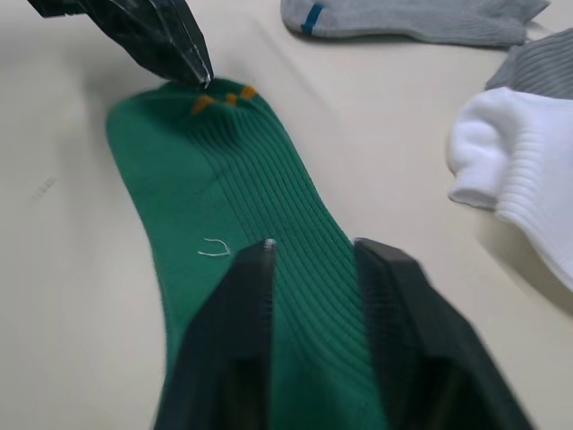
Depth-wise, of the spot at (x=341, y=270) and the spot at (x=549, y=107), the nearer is the spot at (x=341, y=270).
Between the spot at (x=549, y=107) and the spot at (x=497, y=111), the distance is 21 mm.
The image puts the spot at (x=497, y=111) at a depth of 170 mm.
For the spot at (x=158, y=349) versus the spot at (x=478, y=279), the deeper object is the spot at (x=478, y=279).
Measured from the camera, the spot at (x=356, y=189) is 171 mm away.
